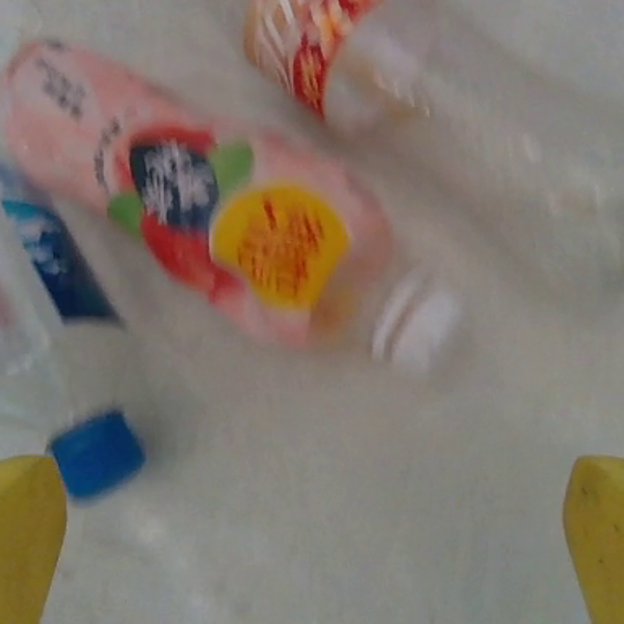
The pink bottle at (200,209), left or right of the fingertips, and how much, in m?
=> Best guess: 0.036 metres to the left.
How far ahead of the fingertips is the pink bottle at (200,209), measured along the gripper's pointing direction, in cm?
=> The pink bottle at (200,209): 12.3 centimetres.
